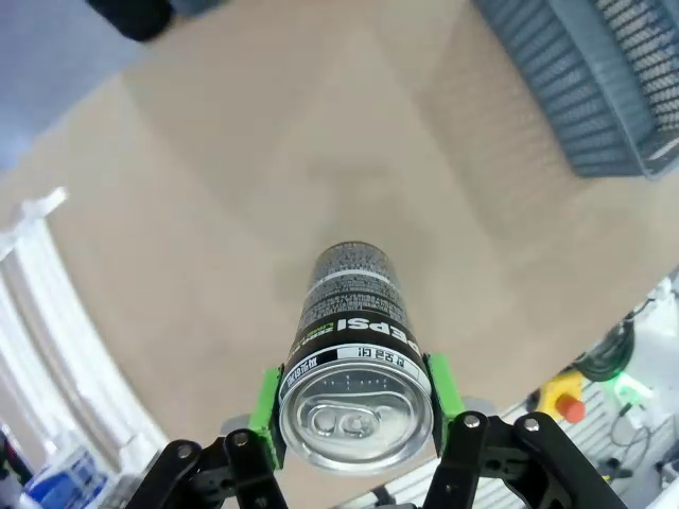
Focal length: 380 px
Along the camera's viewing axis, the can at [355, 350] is 12.3 cm out.
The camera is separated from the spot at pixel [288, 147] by 37.7 cm.
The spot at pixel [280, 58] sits 36.5 cm from the camera.
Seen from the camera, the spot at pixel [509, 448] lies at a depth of 9.5 cm.
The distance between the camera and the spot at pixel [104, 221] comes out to 36.9 cm.
